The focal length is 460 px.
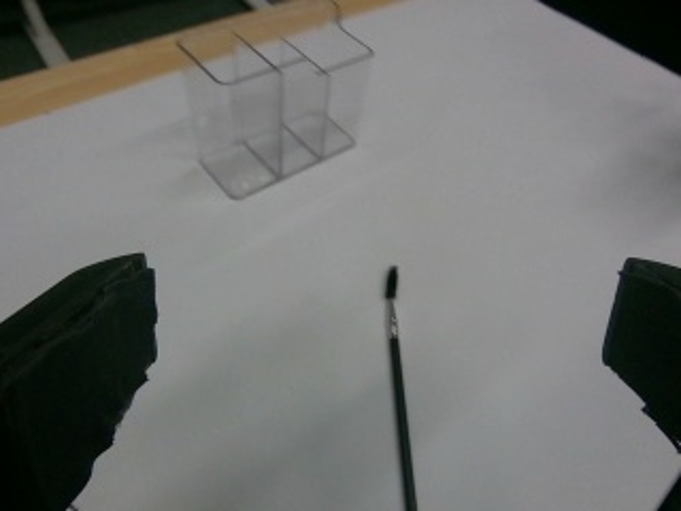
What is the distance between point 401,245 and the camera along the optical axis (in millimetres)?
347

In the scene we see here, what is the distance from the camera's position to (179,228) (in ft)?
1.095

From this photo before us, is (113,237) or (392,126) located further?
(392,126)

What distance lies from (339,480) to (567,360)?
6.65 inches

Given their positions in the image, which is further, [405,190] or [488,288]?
[405,190]

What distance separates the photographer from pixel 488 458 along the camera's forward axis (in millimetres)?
261

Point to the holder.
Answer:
(277,109)

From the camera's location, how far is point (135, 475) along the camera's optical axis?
236mm

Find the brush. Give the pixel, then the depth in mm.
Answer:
(396, 392), 277 mm

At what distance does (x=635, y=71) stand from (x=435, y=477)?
534 millimetres

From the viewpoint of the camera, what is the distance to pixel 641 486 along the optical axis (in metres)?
0.262

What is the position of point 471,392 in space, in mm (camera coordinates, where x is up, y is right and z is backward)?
(-84, 80, -284)

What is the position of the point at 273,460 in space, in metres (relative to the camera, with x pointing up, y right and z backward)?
(-0.111, -0.036, -0.248)

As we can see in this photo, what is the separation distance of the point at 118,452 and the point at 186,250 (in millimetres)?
136

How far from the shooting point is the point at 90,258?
0.311m

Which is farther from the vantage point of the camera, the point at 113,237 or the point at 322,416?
the point at 113,237

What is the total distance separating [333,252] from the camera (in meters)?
0.336

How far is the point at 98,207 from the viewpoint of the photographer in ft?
1.109

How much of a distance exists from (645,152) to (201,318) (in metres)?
0.440
